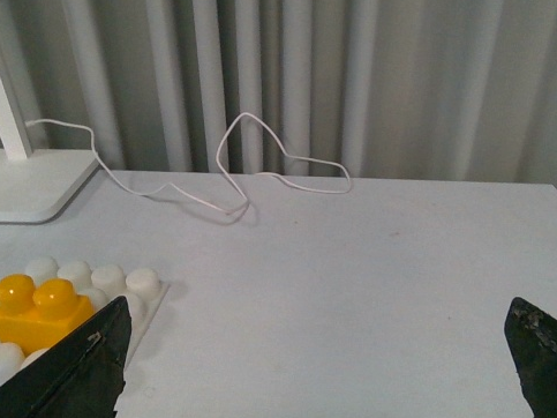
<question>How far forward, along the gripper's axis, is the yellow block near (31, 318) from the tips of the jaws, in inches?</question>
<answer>6.0in.</answer>
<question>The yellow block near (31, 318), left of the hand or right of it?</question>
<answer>Left.</answer>
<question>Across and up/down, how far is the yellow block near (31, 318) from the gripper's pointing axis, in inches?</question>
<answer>Left: 6.7in / down: 6.0in.</answer>
